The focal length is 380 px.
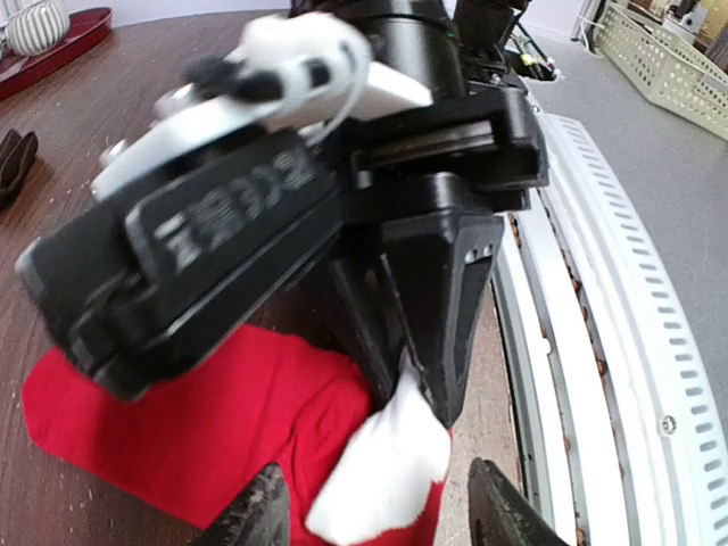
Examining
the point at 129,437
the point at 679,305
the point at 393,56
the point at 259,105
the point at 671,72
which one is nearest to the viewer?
the point at 259,105

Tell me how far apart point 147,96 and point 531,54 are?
1.410 ft

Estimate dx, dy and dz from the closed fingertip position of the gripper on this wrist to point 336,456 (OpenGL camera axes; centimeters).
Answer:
(-1.5, -1.1, -3.8)

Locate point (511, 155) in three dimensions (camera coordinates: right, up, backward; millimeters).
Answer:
(33, 31, -84)

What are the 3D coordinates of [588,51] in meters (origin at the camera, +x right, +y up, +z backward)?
(0.344, 0.373, -0.472)

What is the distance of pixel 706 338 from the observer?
0.18 m

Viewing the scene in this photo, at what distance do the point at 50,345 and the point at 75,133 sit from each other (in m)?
0.21

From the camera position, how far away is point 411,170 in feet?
0.32

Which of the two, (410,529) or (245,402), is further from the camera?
(245,402)

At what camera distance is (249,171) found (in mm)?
50

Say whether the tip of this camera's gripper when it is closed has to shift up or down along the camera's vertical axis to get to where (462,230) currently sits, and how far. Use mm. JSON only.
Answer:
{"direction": "up", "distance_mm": 65}

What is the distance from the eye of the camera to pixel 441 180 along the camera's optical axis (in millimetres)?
86

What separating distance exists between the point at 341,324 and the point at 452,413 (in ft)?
0.16

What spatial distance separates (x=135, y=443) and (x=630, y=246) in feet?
0.98

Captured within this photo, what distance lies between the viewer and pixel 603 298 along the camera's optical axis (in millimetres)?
194

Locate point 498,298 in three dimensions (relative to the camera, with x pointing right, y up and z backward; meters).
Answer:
(0.063, -0.007, -0.188)

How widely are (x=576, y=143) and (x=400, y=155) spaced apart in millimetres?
263

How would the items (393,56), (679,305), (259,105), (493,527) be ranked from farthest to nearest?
1. (679,305)
2. (393,56)
3. (493,527)
4. (259,105)

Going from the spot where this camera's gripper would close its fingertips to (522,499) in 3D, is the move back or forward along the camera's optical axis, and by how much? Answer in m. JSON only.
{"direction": "back", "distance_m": 0.023}

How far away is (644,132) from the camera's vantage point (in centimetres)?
32.7

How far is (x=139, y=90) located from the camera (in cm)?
28.0

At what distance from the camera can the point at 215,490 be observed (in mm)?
120

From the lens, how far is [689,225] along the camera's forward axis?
0.24 m

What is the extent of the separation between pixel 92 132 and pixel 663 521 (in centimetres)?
45.6

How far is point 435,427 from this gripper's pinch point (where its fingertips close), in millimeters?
34

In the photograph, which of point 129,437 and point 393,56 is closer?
point 393,56

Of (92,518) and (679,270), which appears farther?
(679,270)
